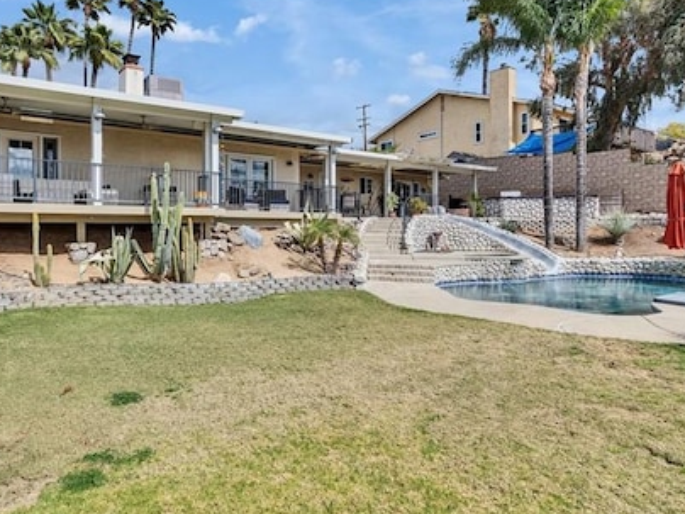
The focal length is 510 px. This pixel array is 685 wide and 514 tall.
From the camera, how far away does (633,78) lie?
28195 mm

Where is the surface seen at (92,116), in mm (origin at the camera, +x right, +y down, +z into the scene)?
(-6564, -3687, 12616)

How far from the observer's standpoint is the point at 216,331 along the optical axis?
8.46m

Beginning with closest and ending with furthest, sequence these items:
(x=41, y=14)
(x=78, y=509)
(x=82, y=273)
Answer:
1. (x=78, y=509)
2. (x=82, y=273)
3. (x=41, y=14)

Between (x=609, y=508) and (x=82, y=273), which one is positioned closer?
(x=609, y=508)

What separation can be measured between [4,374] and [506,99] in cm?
2997

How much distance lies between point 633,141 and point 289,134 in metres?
23.8

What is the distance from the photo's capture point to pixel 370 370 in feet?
21.4

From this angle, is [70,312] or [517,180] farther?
[517,180]

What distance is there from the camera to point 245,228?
15.9 meters

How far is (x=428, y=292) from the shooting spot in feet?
43.3

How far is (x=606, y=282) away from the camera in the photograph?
17.5m

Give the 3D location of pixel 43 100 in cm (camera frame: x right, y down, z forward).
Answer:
(-767, -399, 1220)

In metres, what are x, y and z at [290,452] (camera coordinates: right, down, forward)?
(-0.44, 1.58, 4.23)

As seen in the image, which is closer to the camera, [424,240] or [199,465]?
[199,465]

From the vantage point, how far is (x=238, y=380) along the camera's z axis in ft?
19.7

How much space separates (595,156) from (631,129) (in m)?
7.56

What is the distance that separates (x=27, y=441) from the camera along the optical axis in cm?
429

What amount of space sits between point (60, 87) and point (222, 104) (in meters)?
4.61

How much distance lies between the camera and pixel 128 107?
13.3m

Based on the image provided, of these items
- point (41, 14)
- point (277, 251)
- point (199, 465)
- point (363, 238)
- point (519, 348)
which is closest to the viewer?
point (199, 465)

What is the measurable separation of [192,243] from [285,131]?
7.51m

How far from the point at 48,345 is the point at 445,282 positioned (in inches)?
481
